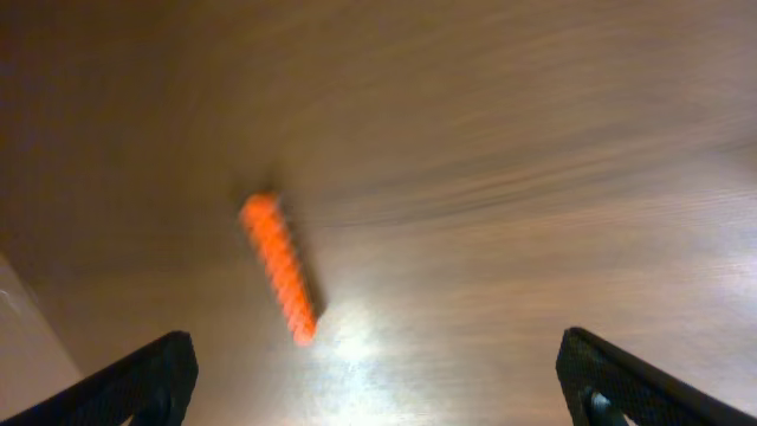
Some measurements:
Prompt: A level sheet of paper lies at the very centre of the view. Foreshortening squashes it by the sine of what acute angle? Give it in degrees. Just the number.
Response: 65

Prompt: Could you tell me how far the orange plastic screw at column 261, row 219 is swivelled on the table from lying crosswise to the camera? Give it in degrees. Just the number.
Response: 75

